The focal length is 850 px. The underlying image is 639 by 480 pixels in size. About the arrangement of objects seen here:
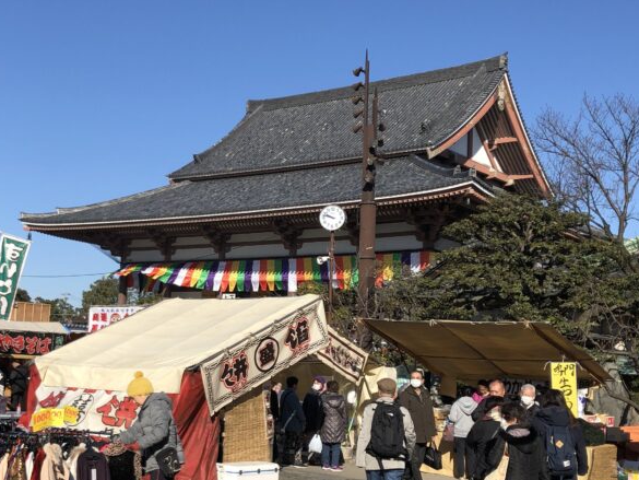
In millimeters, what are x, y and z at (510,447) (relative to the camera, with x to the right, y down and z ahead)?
(1533, 1668, 6842)

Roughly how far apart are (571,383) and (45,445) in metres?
8.03

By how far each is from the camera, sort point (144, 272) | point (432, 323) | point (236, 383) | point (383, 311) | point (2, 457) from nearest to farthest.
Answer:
point (2, 457), point (236, 383), point (432, 323), point (383, 311), point (144, 272)

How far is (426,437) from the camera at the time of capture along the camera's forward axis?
12.0m

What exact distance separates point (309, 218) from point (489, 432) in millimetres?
13935

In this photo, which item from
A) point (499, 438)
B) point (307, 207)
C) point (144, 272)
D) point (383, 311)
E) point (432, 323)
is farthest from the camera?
point (144, 272)

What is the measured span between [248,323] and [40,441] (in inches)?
212

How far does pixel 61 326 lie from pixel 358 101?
10.2 metres

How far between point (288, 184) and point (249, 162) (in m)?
4.00

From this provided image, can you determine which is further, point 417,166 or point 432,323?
point 417,166

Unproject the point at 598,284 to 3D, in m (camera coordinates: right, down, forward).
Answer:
(5.02, 0.81, 15.54)

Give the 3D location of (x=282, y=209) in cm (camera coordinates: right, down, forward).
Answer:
(-94, -76, 2123)

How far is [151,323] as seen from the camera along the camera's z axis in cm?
1268

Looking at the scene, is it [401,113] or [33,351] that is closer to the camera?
[33,351]

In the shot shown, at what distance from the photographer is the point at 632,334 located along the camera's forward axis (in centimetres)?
1622

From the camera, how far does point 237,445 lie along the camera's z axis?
1122cm

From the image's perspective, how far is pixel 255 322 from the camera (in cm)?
1137

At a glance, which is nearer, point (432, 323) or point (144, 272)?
point (432, 323)

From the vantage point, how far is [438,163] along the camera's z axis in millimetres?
23550

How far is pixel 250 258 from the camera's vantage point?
2323 cm

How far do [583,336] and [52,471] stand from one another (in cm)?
1148

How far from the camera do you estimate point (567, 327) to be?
593 inches

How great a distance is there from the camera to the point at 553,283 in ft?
51.9
